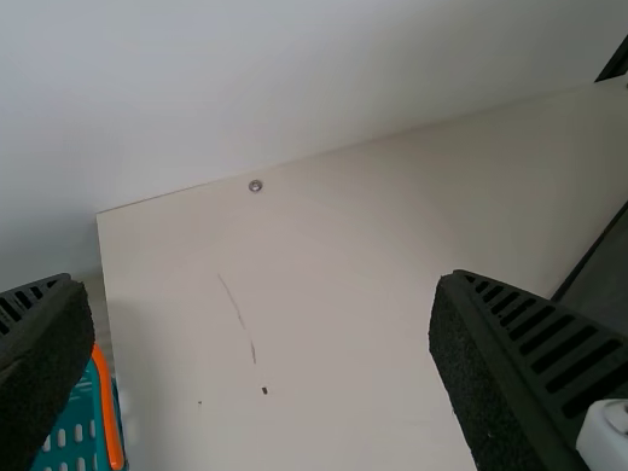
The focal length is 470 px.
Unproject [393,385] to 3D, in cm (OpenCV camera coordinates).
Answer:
(6.8, 13.1, 40.9)

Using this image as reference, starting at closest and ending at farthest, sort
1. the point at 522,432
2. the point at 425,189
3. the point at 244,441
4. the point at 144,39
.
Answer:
the point at 522,432 → the point at 144,39 → the point at 244,441 → the point at 425,189

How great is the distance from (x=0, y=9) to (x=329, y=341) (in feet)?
1.132

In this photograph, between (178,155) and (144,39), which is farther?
(178,155)

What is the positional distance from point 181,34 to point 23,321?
0.976ft

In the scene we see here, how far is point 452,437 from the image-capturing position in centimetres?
39.1

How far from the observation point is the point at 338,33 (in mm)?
379

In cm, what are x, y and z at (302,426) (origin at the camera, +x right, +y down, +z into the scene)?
(-1.0, 16.3, 39.6)

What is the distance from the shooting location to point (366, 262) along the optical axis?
0.458 meters

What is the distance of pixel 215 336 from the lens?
0.430 metres

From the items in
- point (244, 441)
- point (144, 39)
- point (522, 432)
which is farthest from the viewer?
point (244, 441)

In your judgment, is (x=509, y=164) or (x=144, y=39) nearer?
(x=144, y=39)

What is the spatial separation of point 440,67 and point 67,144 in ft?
1.128

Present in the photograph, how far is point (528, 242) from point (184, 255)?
1.109ft

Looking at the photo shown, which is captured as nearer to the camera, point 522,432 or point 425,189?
point 522,432

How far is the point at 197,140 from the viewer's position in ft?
1.439

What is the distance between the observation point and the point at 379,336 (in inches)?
16.85

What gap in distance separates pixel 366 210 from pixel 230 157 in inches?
5.82

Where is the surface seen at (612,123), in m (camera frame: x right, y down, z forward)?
(0.324, -0.121, 0.522)

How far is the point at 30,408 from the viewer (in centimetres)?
8.5

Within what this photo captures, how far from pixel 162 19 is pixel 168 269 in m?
0.231

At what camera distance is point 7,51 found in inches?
12.11

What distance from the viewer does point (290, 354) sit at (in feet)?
1.384
